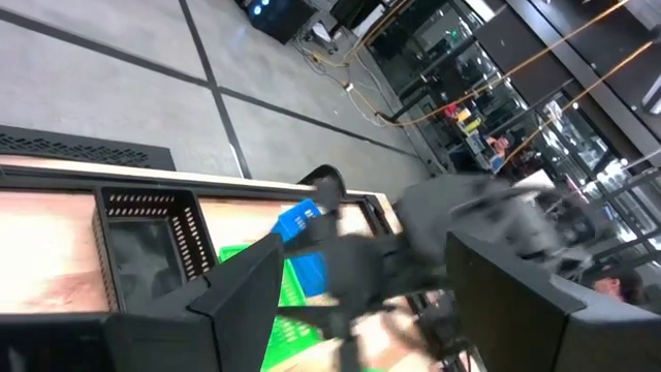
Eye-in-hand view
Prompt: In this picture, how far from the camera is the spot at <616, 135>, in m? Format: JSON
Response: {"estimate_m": 3.84}

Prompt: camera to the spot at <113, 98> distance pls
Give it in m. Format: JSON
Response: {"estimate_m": 1.54}

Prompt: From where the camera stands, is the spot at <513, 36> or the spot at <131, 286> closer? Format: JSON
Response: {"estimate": "spot at <131, 286>"}

